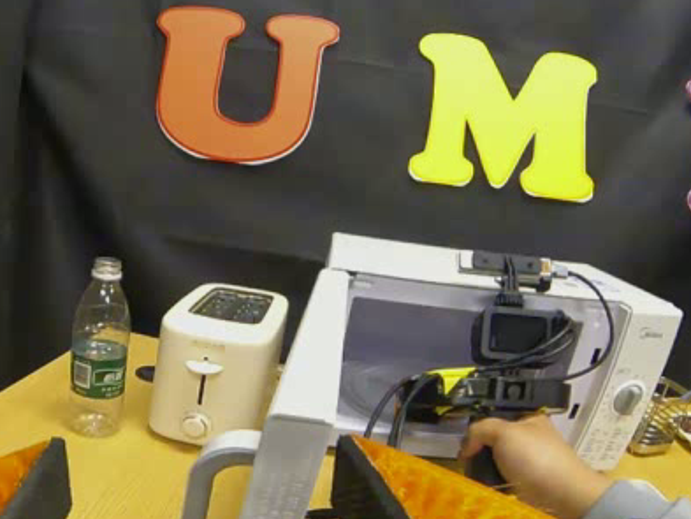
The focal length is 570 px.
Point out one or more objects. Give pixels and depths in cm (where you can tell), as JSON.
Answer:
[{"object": "white microwave", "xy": [633, 350], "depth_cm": 53.7}, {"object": "white toaster", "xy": [211, 359], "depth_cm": 52.5}, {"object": "water bottle", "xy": [99, 347]}]

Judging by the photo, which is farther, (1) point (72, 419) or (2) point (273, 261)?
(2) point (273, 261)

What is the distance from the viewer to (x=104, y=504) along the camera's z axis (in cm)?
41.7

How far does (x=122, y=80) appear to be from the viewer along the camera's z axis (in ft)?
2.686

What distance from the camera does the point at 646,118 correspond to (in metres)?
0.879

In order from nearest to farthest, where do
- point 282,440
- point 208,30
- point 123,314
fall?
point 282,440 < point 123,314 < point 208,30

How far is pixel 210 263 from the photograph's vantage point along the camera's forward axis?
2.914 ft

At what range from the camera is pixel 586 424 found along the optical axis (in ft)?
1.855

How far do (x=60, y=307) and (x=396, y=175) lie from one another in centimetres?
63.3

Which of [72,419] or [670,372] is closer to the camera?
[72,419]

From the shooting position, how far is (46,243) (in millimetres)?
866

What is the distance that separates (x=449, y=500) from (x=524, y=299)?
446mm

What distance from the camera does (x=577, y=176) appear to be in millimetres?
894

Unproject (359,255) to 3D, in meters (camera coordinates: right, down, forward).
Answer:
(0.017, -0.004, 0.643)

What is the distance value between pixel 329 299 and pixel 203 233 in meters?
0.511

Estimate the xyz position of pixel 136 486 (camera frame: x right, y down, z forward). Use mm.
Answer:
(-178, 244, 457)

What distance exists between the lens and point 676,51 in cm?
85.7

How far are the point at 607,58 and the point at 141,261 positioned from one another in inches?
35.72
